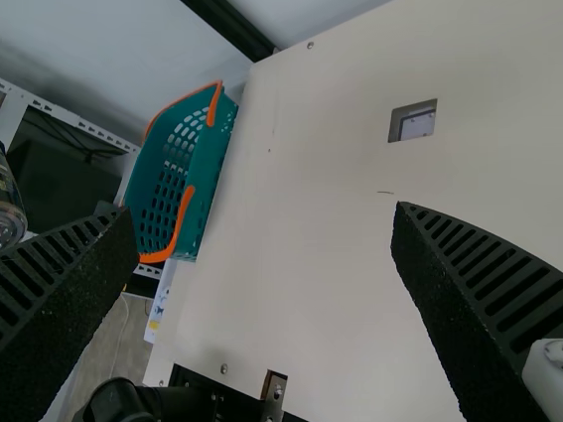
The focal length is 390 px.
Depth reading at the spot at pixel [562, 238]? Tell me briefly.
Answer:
I'd say 33.7 centimetres.
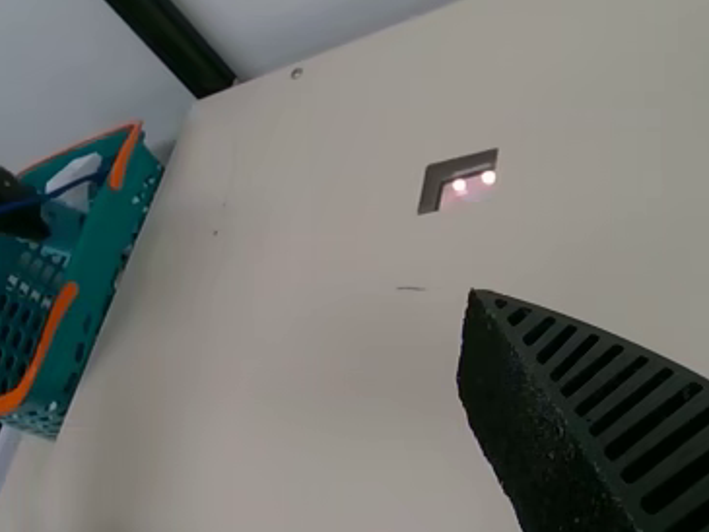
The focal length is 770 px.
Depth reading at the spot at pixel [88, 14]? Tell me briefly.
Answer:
I'd say 92.2 centimetres.
